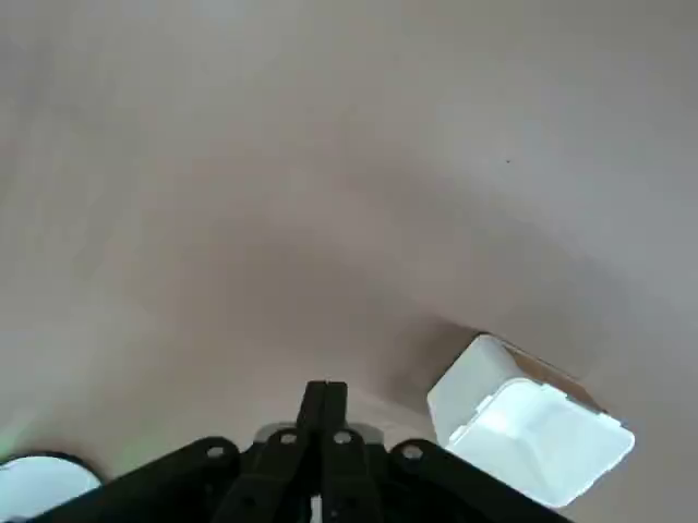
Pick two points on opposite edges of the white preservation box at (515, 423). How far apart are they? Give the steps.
Actual span ≈ 24.2 cm
Endpoints: (445, 375), (595, 479)
Apparent span = sqrt((595 - 445)^2 + (479 - 375)^2) = 183 px
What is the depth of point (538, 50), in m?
0.423
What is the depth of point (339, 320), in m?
0.538
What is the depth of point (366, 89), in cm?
42.6
